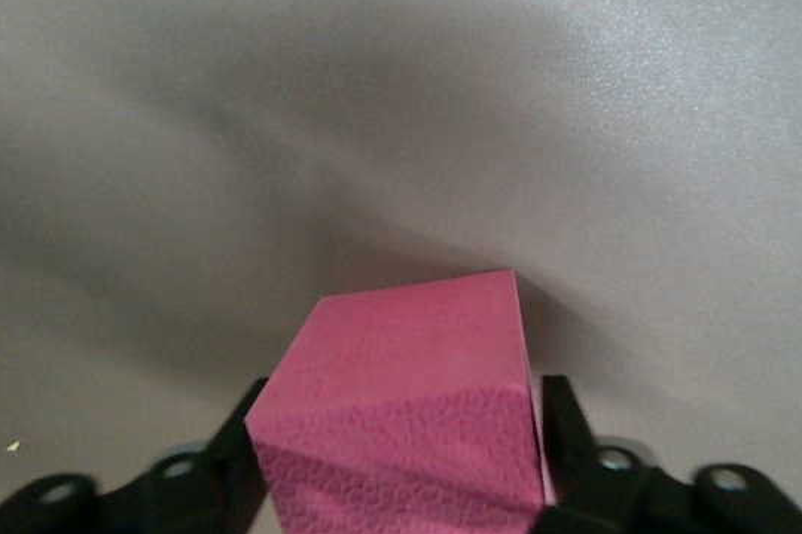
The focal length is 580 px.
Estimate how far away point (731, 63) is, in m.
0.146
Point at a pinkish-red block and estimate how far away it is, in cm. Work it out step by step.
Location: (390, 424)
Opposite edges: (248, 432), (530, 402)
Span in the image = √((530 - 248)² + (432 - 402)²) = 284 px
Physical span ≈ 5.6 cm
Depth = focal length · physical span / span in the image = 580 · 5.6 / 284 = 11.4 cm
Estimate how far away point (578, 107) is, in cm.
15.2
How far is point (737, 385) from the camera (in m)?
0.168
